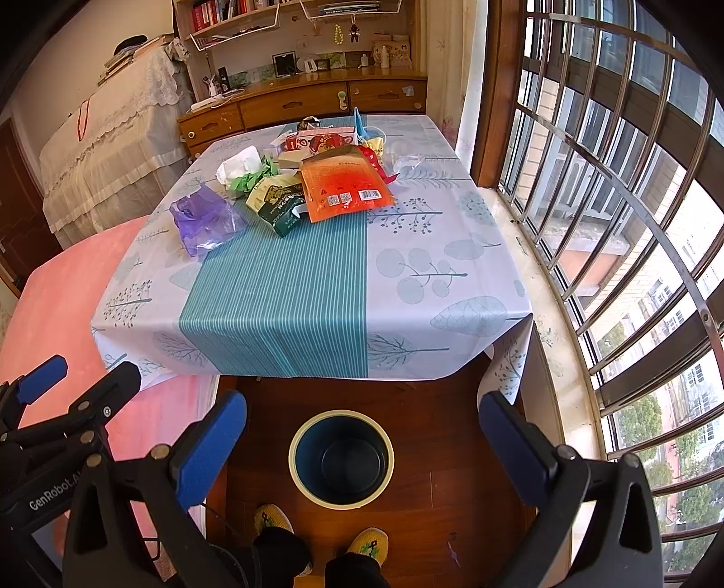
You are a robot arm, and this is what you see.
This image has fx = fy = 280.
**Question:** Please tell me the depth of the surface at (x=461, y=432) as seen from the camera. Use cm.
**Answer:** 78.3 cm

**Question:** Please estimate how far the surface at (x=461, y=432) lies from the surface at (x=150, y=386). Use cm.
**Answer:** 85.1 cm

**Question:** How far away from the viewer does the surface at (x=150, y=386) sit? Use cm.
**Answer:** 39.2 cm

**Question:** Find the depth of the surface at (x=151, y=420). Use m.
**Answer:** 0.371 m

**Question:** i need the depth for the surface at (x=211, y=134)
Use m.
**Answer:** 0.958 m

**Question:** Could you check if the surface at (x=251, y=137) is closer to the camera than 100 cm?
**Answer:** yes

